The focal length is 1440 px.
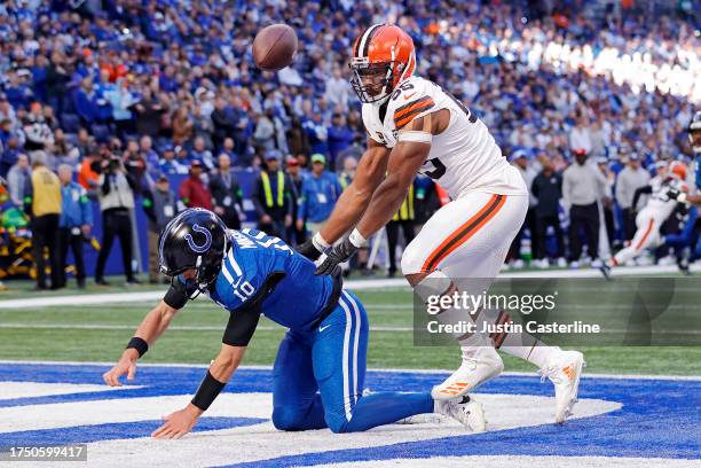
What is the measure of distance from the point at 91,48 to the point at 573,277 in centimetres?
848

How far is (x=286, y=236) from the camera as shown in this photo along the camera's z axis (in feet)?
68.5

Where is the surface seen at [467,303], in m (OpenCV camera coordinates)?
(0.54, 0.32, 6.64)

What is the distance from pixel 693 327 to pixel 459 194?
20.6 ft

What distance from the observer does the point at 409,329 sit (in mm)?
12500

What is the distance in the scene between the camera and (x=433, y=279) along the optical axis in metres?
6.56

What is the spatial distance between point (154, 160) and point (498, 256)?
14.8 m

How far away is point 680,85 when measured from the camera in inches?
1708

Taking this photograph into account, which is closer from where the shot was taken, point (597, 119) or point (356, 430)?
point (356, 430)

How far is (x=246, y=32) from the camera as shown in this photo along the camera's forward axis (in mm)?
26906

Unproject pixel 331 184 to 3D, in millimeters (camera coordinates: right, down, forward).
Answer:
(-278, -733, 21156)

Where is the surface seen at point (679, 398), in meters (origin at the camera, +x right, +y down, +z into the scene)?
(1.71, 0.85, 7.47)

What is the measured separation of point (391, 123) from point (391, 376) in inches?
96.6

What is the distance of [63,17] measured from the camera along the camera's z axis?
903 inches

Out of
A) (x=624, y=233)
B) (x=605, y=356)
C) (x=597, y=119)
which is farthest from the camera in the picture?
(x=597, y=119)

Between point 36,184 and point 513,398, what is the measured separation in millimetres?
11632

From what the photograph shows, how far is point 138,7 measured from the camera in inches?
977

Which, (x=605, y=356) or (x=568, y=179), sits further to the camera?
(x=568, y=179)

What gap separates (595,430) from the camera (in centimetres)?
624

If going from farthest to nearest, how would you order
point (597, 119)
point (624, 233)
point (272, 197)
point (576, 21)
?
point (576, 21) → point (597, 119) → point (624, 233) → point (272, 197)

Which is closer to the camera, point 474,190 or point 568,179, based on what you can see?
point 474,190

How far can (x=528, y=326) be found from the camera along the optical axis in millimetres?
12188

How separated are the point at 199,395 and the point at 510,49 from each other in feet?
109
